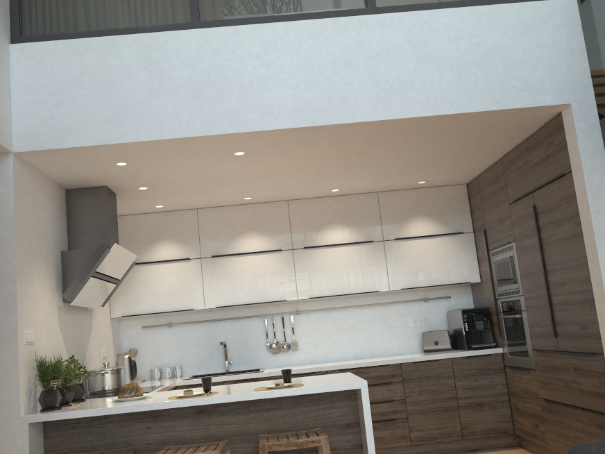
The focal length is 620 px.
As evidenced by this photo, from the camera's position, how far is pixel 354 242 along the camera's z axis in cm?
578

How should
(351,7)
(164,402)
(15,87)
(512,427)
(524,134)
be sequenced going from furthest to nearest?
1. (512,427)
2. (524,134)
3. (351,7)
4. (15,87)
5. (164,402)

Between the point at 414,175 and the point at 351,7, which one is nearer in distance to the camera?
the point at 351,7

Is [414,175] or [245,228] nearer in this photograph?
[414,175]

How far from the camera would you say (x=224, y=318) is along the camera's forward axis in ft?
19.5

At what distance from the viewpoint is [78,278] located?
13.8 ft

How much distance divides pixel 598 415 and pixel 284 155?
2.64 m

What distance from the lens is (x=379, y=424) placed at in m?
5.27

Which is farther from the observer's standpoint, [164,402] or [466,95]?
[466,95]

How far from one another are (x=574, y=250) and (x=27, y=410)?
138 inches

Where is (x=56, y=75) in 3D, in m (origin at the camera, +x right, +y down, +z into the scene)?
(-1.52, -0.94, 3.77)

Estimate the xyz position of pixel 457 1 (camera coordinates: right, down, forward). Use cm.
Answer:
(100, -145, 401)

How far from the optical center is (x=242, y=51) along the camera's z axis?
12.6 ft

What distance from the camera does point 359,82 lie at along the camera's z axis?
3860mm

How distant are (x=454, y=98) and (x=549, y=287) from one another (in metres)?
1.57

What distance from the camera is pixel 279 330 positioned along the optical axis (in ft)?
19.5

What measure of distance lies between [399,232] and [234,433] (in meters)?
2.80

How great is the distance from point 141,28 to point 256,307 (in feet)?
9.75

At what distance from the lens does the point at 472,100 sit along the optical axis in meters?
3.88

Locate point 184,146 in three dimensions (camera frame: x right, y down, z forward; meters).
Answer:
(-0.76, -0.51, 3.92)

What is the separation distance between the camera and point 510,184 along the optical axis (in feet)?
16.2

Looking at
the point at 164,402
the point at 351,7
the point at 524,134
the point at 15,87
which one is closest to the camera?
the point at 164,402

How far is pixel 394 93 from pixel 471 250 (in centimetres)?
247
